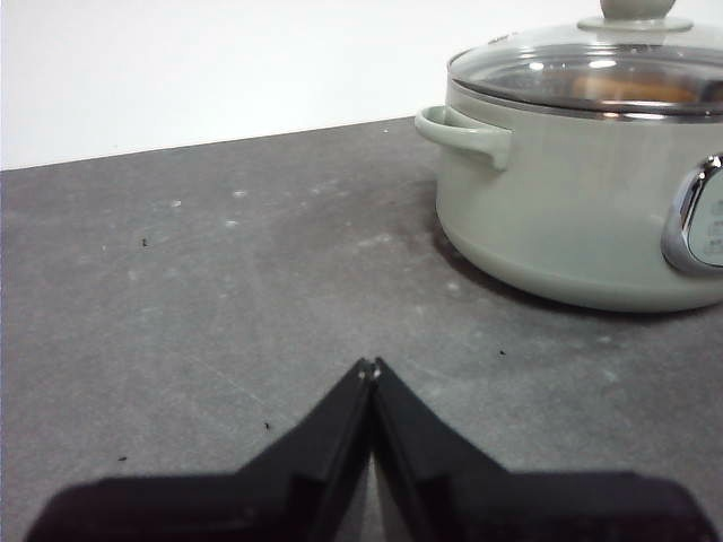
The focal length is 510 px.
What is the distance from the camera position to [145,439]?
269 mm

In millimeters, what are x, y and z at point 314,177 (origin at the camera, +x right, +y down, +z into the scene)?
(-62, -107, 581)

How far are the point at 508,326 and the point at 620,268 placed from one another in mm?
76

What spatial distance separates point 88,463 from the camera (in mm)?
257

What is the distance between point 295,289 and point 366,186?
0.20 m

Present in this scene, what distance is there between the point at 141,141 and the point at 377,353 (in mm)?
521

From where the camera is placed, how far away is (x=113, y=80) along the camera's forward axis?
0.64 metres

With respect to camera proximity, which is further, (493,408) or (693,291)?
(693,291)

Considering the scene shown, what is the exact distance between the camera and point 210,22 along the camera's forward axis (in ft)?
2.10

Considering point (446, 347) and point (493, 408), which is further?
point (446, 347)

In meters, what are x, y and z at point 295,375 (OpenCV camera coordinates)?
(-0.044, 0.062, 0.305)

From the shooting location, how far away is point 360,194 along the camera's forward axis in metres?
0.53

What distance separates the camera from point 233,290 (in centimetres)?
38.6

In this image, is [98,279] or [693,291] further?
[98,279]

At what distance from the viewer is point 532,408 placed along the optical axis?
27.7cm

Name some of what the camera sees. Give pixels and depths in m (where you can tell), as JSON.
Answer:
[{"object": "lid", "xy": [589, 71]}, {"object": "grey table", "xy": [203, 294], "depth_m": 0.383}]

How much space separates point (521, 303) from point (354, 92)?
1.636 feet

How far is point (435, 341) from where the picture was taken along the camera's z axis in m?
0.33
